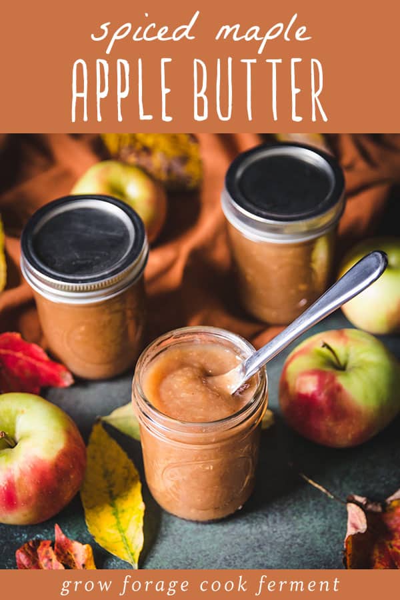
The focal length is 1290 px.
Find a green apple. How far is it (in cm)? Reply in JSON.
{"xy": [127, 191], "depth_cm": 83.6}
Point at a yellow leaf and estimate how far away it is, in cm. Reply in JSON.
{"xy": [113, 497], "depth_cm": 71.5}
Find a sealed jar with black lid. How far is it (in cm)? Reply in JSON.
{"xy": [89, 282], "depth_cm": 72.3}
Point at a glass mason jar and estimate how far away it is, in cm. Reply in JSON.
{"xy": [200, 447], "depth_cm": 66.1}
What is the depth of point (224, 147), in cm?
86.6
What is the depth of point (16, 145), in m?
0.883
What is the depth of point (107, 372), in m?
0.779
